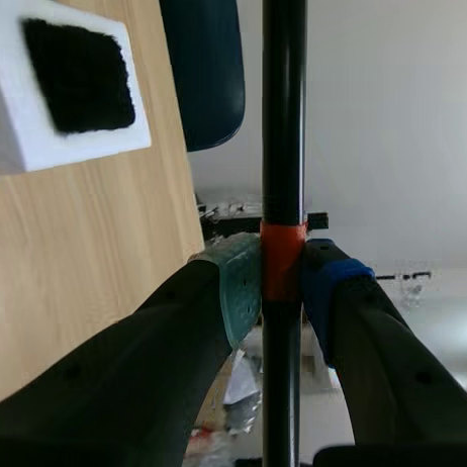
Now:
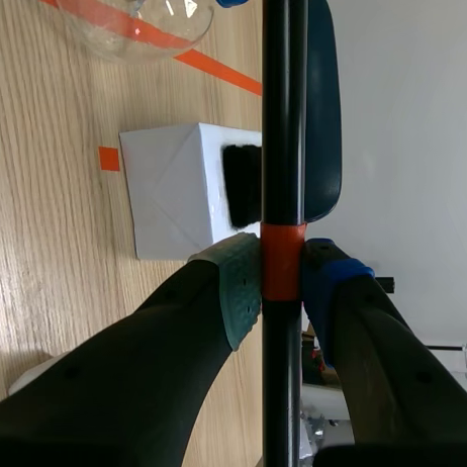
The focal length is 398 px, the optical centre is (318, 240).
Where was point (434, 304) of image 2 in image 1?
[368, 236]
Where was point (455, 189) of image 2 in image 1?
[384, 116]
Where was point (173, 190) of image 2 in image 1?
out of view
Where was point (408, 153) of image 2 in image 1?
[334, 76]
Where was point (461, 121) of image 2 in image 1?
[387, 40]
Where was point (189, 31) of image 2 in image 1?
out of view
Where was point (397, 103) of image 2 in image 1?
[319, 18]
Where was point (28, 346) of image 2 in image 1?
out of view
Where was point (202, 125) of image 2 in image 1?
out of view
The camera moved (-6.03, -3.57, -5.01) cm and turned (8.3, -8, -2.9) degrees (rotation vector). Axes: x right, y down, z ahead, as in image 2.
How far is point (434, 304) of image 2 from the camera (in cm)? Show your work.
In image 1: (368, 236)
Lens distortion: small
Without the rotation = (368, 236) rotated by (-8.3, 8, 2.9) degrees = (425, 299)
Parallax in x = 425 - 434 = -9 px, too small to triangulate
Depth: about 212.2 cm
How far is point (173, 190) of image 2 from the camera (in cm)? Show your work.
In image 1: out of view, so can't triangulate
Depth: about 32.6 cm
